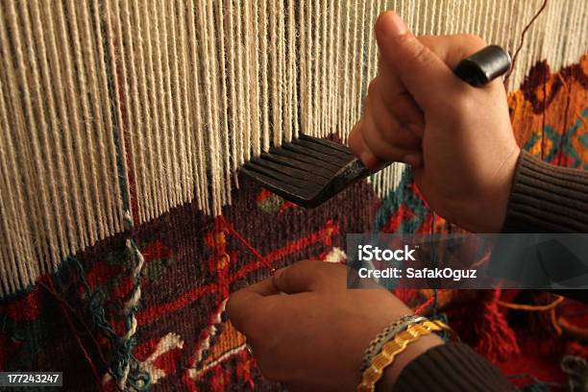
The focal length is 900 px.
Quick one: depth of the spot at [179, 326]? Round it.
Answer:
78 centimetres
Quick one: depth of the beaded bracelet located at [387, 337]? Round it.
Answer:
60 centimetres
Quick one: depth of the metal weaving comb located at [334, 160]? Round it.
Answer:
72 centimetres
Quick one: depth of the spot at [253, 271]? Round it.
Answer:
82 centimetres
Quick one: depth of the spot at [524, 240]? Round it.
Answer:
72 centimetres
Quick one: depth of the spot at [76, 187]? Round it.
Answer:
67 centimetres
